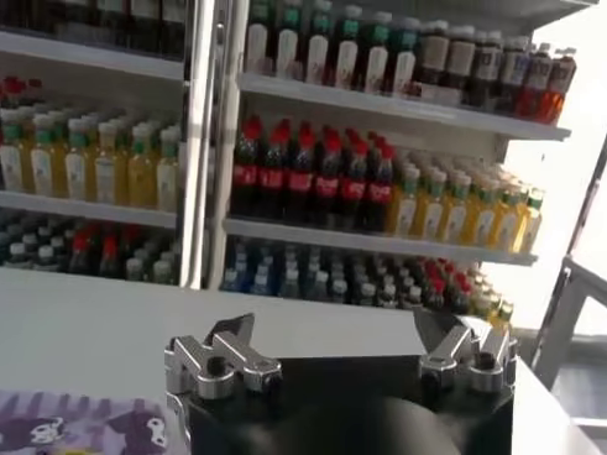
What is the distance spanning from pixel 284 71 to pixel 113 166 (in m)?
0.484

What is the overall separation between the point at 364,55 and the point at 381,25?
79 millimetres

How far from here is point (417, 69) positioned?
1021mm

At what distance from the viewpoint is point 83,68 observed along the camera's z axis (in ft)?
4.133

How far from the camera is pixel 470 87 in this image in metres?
1.042

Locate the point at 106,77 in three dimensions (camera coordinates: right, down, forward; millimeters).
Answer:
(-601, -461, 1272)

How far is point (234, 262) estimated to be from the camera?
47.41 inches

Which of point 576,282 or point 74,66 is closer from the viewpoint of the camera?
point 576,282

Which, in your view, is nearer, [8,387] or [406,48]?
[8,387]

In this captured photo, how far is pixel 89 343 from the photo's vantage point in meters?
0.407

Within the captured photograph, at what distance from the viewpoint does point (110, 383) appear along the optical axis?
358 millimetres

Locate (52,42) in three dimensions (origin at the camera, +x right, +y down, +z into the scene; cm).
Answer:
(-55.6, -41.1, 92.8)

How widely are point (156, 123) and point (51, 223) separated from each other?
0.475 meters

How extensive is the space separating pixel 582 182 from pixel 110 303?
185.9 centimetres

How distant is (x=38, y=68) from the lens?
1.256 m

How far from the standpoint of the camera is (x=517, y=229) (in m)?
1.103

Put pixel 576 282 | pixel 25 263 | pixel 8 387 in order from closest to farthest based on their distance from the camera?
pixel 8 387, pixel 576 282, pixel 25 263

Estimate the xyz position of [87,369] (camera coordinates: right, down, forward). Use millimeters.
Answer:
(-193, 126, 371)

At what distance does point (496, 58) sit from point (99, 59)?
3.129 ft

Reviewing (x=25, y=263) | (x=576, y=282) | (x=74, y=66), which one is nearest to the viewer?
(x=576, y=282)

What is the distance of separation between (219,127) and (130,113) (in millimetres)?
404

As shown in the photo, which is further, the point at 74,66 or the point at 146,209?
the point at 74,66

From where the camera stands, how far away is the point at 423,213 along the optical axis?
107.7 cm
